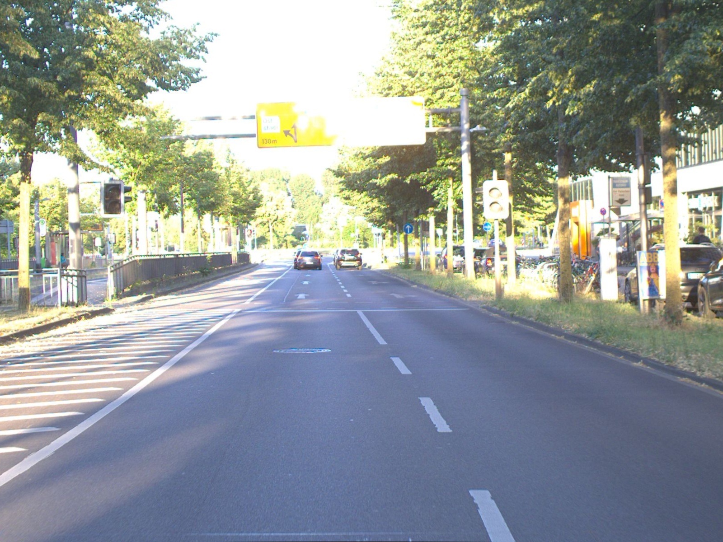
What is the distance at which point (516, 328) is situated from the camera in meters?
28.2

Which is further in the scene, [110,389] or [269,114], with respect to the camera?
[269,114]

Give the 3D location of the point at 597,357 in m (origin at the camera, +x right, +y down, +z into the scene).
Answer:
(3.12, 1.13, 20.50)

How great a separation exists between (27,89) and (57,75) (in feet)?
6.19

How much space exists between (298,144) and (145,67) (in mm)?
26927

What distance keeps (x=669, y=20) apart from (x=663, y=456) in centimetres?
1675

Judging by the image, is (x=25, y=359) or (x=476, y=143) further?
(x=476, y=143)

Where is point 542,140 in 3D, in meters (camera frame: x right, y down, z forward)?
(5.00, -3.60, 42.94)

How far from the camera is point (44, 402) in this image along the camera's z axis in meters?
15.0

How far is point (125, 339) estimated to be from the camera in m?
25.7

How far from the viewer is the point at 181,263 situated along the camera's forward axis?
2331 inches

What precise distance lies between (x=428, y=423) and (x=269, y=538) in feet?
17.3

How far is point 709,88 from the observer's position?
23.2m

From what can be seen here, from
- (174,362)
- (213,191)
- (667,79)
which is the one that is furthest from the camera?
(213,191)

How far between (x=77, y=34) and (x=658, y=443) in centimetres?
2288

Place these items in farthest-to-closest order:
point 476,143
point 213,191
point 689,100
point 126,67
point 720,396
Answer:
point 213,191, point 476,143, point 126,67, point 689,100, point 720,396

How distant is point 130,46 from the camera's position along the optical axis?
3257cm

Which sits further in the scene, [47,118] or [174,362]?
[47,118]

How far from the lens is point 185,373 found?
18338 mm

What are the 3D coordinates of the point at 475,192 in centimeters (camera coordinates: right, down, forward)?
(474, -323, 6444)

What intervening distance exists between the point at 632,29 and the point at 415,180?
5152 cm

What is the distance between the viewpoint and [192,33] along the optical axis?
3423 cm

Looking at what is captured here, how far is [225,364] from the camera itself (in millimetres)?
19855
